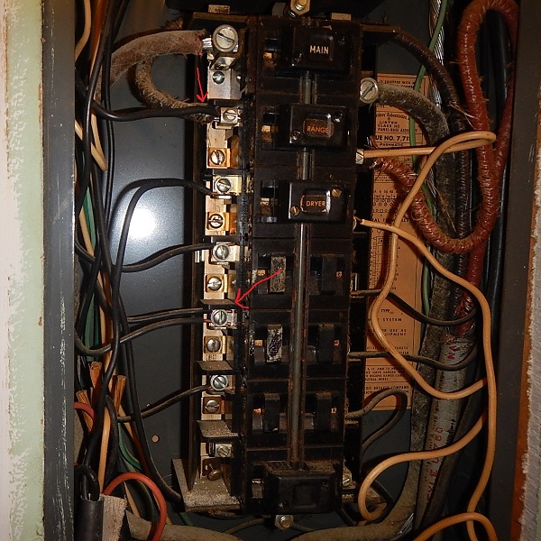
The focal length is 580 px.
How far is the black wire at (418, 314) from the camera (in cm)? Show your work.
Endpoints: (350, 292), (469, 321)
True size ≈ 8.2 cm
Size in the image = √((469 − 350)² + (321 − 292)²) = 122 px
Depth = focal length × true size ÷ size in the image = 580 × 8.2 ÷ 122 = 39.0 cm
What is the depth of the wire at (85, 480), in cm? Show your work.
Endpoints: (84, 464), (90, 500)
True size ≈ 2.3 cm
Size in the image = √((90 − 84)² + (500 − 464)²) = 36 px
Depth = focal length × true size ÷ size in the image = 580 × 2.3 ÷ 36 = 37.1 cm
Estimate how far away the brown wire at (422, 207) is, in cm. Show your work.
Endpoints: (374, 167), (494, 212)
True size ≈ 8.4 cm
Size in the image = √((494 − 374)² + (212 − 167)²) = 128 px
Depth = focal length × true size ÷ size in the image = 580 × 8.4 ÷ 128 = 38.1 cm
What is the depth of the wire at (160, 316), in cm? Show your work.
Endpoints: (127, 320), (203, 309)
True size ≈ 5.0 cm
Size in the image = √((203 − 127)² + (320 − 309)²) = 77 px
Depth = focal length × true size ÷ size in the image = 580 × 5.0 ÷ 77 = 37.7 cm
